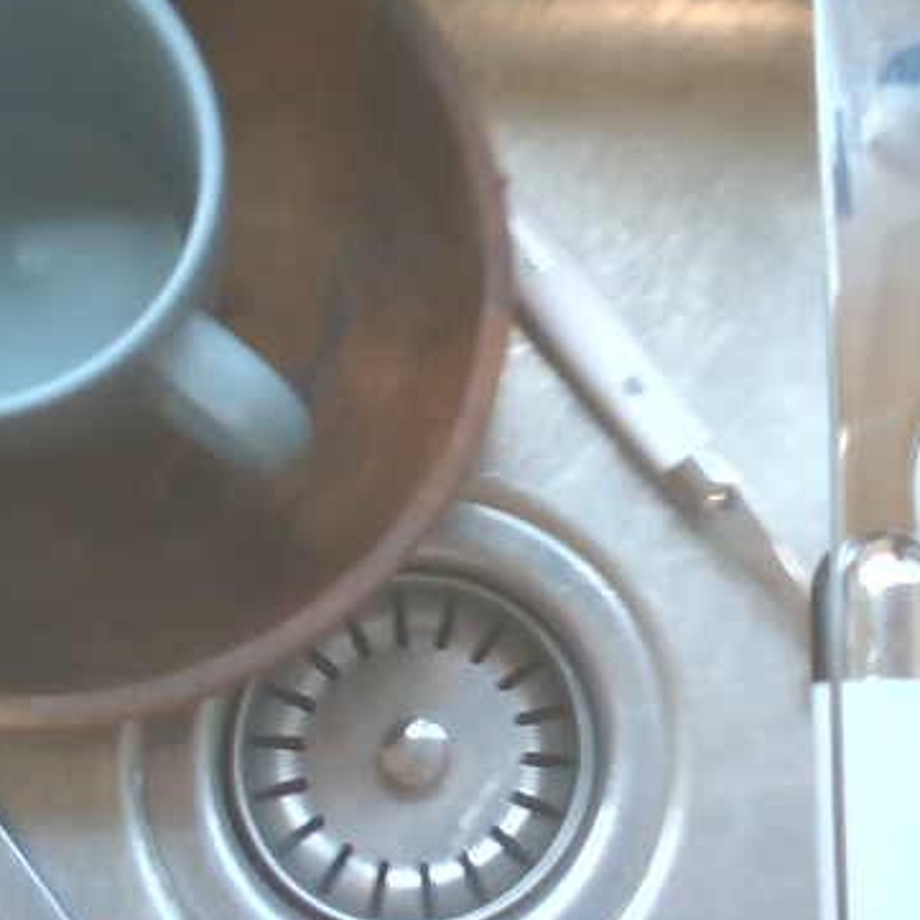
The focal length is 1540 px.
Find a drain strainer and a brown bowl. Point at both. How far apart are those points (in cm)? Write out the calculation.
Drain strainer: pixel (411, 778), depth ~ 34.3 cm
Brown bowl: pixel (121, 579), depth ~ 31.5 cm
Difference across the image ~ 7.3 cm
Depth difference = 34.3 - 31.5 = 2.8 cm
Total distance = sqrt(difference across the image**2 + depth difference**2) = sqrt(7.3**2 + 2.8**2) = 7.8 cm
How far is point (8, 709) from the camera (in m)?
0.27
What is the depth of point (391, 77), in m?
0.32
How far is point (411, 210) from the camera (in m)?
0.33
